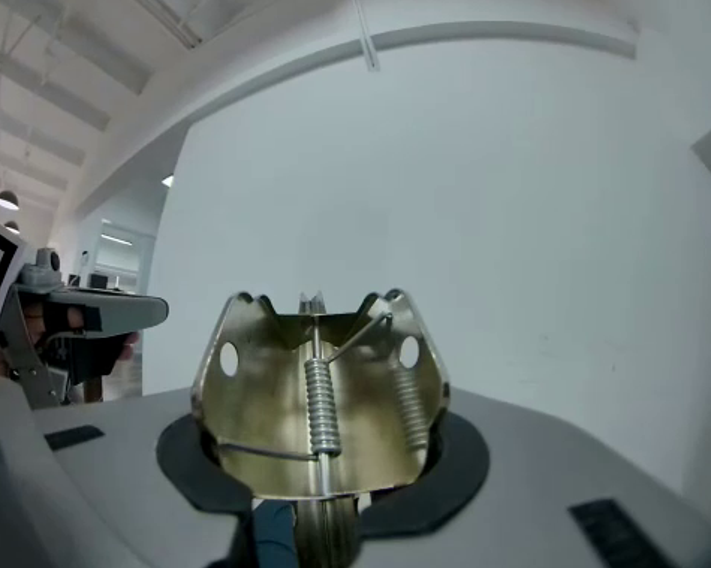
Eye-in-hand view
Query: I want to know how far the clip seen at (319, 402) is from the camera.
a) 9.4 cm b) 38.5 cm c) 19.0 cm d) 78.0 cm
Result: a) 9.4 cm
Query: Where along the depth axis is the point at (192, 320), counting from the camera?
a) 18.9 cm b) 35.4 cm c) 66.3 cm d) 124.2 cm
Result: c) 66.3 cm
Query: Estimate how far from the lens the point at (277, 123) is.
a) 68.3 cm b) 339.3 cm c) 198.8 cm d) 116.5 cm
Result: a) 68.3 cm
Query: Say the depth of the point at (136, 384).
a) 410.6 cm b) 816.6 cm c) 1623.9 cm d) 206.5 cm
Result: d) 206.5 cm
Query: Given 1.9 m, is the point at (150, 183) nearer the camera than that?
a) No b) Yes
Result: a) No
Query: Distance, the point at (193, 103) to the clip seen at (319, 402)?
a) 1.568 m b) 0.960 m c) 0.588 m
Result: a) 1.568 m
